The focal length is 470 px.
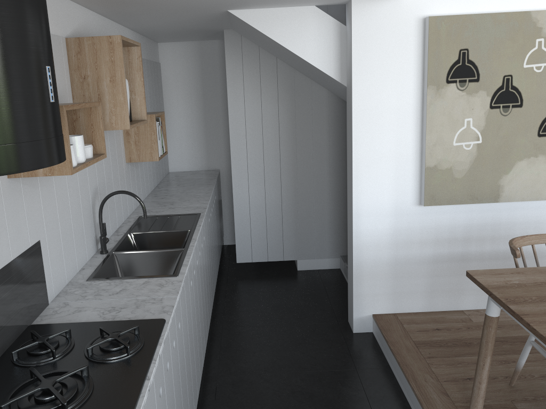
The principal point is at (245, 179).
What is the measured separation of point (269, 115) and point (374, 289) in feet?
5.94

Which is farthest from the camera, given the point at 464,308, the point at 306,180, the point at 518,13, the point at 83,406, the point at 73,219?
the point at 306,180

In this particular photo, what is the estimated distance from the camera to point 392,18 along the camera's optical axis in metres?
2.98

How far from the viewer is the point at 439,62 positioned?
298 cm

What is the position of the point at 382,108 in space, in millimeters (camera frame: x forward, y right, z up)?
(3093, 893, 463)

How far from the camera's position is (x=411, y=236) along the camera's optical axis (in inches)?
128

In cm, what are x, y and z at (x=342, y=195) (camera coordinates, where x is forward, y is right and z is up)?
(444, 91, -16)

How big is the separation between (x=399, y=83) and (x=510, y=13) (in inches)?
30.3

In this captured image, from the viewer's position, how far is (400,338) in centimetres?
304

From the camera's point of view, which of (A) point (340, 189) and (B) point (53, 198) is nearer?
(B) point (53, 198)

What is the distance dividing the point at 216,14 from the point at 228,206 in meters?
2.55

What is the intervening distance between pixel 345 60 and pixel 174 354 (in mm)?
2202

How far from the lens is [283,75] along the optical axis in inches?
167

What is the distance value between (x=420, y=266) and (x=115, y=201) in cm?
216

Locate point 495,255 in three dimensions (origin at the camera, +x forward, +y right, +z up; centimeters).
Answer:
(329, 174, -53)

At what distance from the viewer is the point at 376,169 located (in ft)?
10.4

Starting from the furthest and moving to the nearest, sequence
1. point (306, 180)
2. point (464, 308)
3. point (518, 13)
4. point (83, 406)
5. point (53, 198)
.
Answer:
point (306, 180), point (464, 308), point (518, 13), point (53, 198), point (83, 406)

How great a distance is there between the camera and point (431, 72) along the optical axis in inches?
118

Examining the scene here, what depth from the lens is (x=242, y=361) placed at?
10.3 ft

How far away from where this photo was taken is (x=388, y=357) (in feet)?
9.90

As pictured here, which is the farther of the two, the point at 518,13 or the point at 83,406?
the point at 518,13

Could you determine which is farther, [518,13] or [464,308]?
[464,308]

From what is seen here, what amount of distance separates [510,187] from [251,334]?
2054 millimetres
